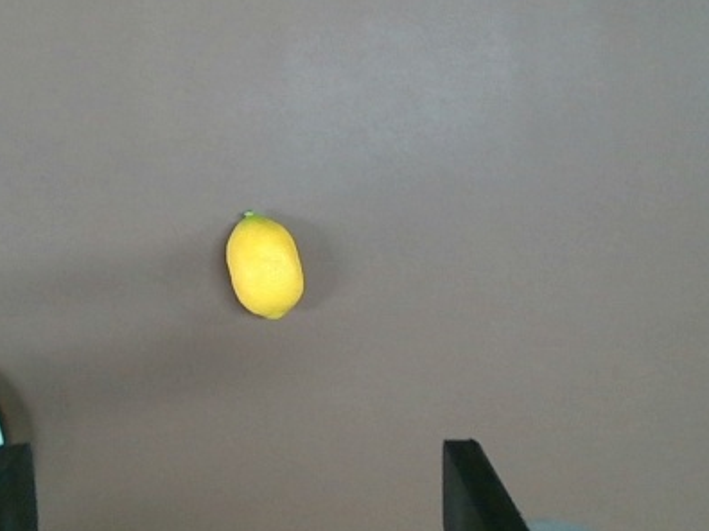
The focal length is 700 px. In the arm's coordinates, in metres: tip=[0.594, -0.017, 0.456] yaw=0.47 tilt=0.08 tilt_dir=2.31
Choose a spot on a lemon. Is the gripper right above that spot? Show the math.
Lemon: pixel (264, 262)
Spot straight below the gripper: (279, 251)
Error right in the image: about -0.012 m
Error up in the image: about -0.010 m
Image right, in the arm's axes = (cos(yaw), sin(yaw)) = (cos(0.47), sin(0.47)) = (0.892, 0.453)
Image up, in the arm's axes = (-sin(yaw), cos(yaw)) = (-0.453, 0.892)
Move = error right * image right + error up * image up = -0.012 * (0.892, 0.453) + (-0.010) * (-0.453, 0.892) = (-0.006, -0.014) m
New position = tip + move = (0.594, -0.017) + (-0.006, -0.014) = (0.588, -0.031) m
Distance to move = sqrt((-0.006)^2 + (-0.014)^2) = 0.015 m
Lined up (within 0.02 m)? 0.015 < 0.02, so yes
